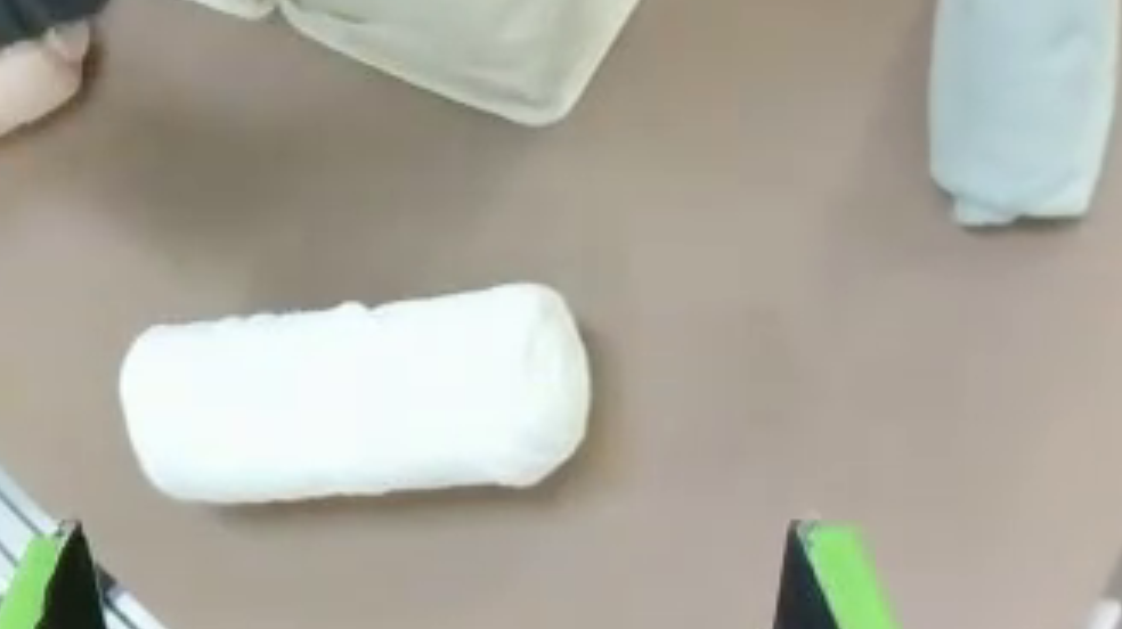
Am I right that the white roll is wider than 200 mm? Return a boolean. Answer: False
Let me know the depth of the white roll. Give it in mm. Answer: 524 mm.
